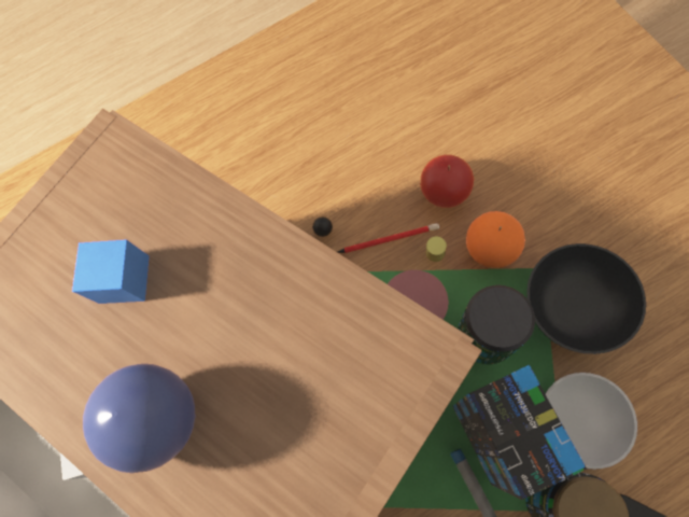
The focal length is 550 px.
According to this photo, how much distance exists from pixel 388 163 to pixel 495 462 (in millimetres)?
434

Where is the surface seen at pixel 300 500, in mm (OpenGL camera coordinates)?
(-28, -156, -353)

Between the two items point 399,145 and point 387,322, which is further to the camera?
point 399,145

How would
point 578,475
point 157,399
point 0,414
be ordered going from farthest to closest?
1. point 578,475
2. point 0,414
3. point 157,399

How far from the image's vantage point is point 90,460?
1.231 ft

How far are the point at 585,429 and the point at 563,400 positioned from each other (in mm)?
39

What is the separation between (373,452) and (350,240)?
0.427m

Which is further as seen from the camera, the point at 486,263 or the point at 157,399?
the point at 486,263

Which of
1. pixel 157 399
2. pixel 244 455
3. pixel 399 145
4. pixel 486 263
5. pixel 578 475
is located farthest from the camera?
pixel 399 145

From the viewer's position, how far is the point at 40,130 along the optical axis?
1713mm

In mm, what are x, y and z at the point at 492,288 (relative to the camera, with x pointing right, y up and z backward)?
(163, -33, -602)

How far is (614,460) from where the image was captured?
0.609m

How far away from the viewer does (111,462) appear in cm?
32.1

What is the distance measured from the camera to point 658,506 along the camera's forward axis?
0.614 metres

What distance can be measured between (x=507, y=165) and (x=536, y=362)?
0.275 metres

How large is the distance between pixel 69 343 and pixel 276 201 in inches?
16.65

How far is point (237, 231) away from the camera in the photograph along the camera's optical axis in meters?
0.419

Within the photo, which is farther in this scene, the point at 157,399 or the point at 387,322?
the point at 387,322

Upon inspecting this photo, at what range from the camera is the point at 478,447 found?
60.0 cm

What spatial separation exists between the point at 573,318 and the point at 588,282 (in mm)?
51

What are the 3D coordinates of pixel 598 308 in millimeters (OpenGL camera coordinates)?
(319, -63, -686)

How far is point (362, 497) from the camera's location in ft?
1.144

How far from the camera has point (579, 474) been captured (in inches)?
20.90
